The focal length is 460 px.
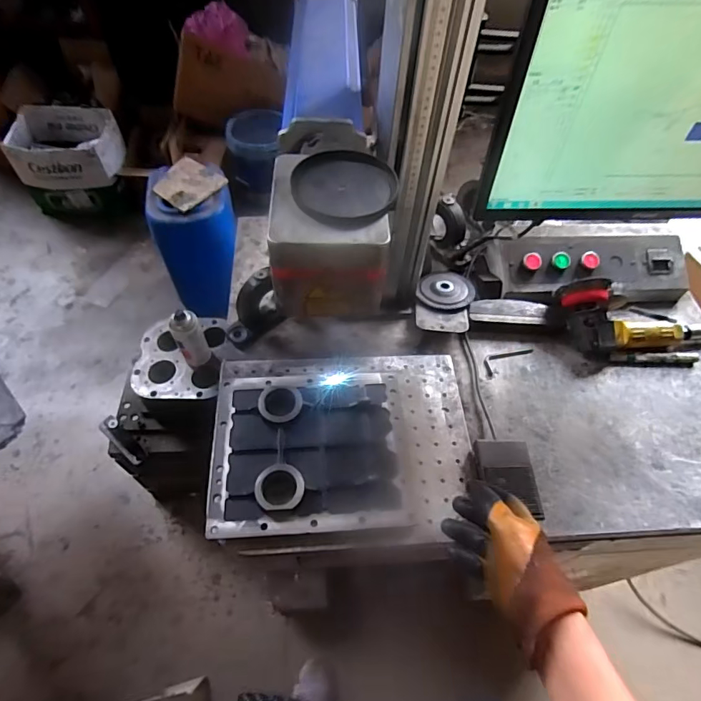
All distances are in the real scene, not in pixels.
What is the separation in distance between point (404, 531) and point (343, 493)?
8.5 centimetres

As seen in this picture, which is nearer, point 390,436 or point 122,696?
point 390,436

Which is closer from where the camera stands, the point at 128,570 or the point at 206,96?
the point at 128,570

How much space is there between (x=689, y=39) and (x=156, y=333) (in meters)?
1.052

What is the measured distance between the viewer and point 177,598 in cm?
118.5

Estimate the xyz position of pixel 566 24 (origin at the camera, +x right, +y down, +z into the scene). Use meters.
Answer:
(0.194, -0.292, 0.414)

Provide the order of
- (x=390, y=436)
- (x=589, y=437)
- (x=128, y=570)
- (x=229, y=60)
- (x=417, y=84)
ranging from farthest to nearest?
(x=229, y=60), (x=128, y=570), (x=589, y=437), (x=390, y=436), (x=417, y=84)

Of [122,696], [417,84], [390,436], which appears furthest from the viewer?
[122,696]

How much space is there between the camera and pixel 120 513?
1.290 m

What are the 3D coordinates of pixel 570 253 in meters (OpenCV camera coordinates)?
(0.364, -0.160, 0.764)

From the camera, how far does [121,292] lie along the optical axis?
1767 millimetres

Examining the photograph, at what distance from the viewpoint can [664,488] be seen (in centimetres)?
60.7

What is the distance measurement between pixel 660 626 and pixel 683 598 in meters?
0.160

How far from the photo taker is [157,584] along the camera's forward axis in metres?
1.197

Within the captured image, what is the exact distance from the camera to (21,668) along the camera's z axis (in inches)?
42.73

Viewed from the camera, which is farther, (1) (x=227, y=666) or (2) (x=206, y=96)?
(2) (x=206, y=96)

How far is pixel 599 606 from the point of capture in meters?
1.169

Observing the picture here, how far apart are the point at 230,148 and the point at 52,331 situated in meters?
0.956

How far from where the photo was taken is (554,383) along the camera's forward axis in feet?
2.266

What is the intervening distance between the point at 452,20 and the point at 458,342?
421 millimetres

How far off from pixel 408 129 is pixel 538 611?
47.8 cm

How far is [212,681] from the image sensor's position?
1101 millimetres

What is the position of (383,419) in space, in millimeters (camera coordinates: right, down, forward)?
(43, 92, 613)
